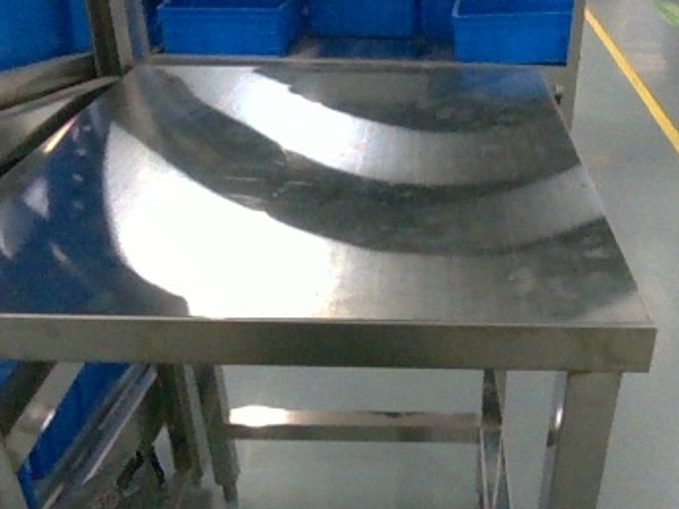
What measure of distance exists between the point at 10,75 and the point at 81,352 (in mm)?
475

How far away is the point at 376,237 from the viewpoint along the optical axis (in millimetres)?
635

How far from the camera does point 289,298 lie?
0.552 metres

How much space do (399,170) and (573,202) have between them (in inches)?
6.75

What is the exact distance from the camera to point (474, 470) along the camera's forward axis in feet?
4.912

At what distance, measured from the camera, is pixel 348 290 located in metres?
0.560

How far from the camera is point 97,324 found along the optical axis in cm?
53.9

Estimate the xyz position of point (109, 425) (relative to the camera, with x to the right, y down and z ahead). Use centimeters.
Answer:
(-34.9, 26.2, 122.6)

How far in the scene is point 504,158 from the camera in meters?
0.784

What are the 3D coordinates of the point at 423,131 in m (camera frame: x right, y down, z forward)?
(0.092, -0.133, 0.866)

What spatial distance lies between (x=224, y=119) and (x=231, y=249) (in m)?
0.328

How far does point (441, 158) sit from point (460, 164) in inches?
1.04

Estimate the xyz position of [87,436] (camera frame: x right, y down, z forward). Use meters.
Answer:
(-0.378, 0.277, 1.216)

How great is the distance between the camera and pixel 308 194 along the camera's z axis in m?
0.716

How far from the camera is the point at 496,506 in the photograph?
1.147 meters

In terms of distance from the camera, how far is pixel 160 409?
53.86 inches

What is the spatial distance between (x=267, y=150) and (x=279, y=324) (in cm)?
33.2

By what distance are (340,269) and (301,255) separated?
1.53 inches
